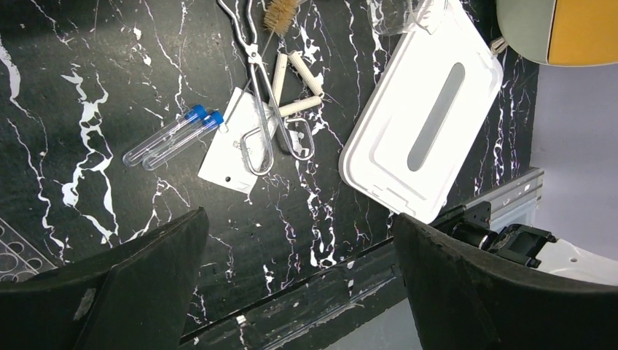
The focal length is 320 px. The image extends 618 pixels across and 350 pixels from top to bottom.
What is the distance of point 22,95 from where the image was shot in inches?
9.22

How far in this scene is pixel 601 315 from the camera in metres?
0.05

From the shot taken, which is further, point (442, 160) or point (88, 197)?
point (442, 160)

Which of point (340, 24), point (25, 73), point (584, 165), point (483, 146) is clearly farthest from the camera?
point (584, 165)

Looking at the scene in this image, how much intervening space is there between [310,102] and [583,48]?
345mm

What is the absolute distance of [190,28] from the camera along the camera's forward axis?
281 mm

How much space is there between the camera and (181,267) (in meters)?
0.12

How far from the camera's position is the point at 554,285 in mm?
62

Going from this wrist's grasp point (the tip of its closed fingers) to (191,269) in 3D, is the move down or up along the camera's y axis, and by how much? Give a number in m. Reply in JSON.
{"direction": "down", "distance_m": 0.020}

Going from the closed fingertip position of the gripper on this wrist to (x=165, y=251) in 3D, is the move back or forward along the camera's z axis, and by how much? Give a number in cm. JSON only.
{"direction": "back", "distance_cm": 4.5}

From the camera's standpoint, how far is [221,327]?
1.204ft

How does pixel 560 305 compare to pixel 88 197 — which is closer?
pixel 560 305

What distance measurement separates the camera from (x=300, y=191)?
378 mm

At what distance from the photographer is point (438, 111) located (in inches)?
17.60

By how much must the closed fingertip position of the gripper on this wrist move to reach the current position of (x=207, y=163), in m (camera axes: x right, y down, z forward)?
(-0.093, -0.032, 0.164)

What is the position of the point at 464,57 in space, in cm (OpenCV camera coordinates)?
(23.2, -17.3, 45.0)

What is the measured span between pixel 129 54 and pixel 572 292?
0.31 metres

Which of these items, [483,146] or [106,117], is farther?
[483,146]

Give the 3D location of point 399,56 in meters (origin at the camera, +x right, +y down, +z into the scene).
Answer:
(0.123, -0.155, 0.399)

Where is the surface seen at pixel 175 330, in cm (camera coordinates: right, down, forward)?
(-4.6, 5.6, 11.4)

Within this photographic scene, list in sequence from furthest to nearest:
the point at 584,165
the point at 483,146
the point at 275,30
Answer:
the point at 584,165 > the point at 483,146 > the point at 275,30

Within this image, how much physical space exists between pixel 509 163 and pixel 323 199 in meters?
0.43

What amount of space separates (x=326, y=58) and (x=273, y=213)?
7.34 inches

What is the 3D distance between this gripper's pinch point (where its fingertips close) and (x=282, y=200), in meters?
0.22

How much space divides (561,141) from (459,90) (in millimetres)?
326

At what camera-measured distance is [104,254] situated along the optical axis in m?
0.09

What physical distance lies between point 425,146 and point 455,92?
93 millimetres
